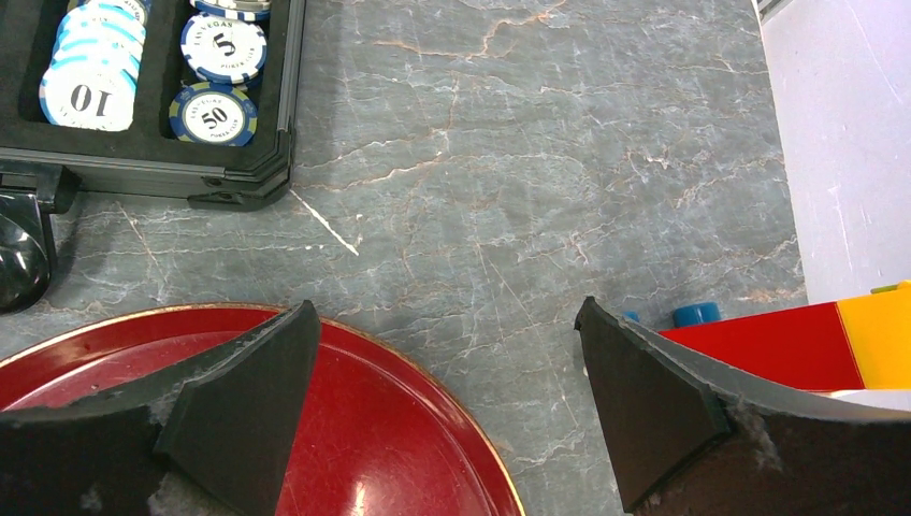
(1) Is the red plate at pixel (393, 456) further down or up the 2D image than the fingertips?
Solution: In the 2D image, the red plate at pixel (393, 456) appears further down.
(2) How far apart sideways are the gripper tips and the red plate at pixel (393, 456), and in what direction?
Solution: It's 2.9 cm left.
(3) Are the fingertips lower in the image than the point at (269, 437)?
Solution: No.
